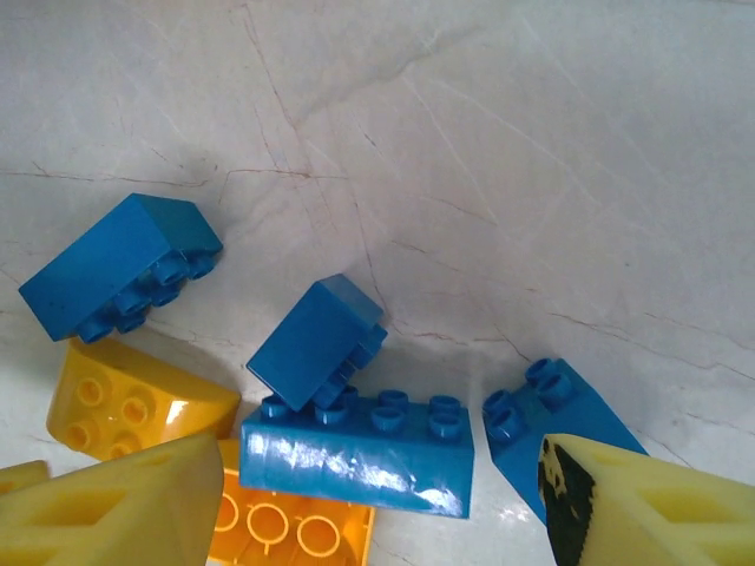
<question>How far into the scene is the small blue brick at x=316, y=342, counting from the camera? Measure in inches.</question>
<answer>It's 4.8 inches away.</answer>
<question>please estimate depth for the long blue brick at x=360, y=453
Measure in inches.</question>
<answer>It's 4.9 inches away.</answer>
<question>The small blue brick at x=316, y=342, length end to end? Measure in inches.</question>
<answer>I'd say 1.5 inches.</answer>
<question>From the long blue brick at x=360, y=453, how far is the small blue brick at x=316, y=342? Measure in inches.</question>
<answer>roughly 1.3 inches</answer>
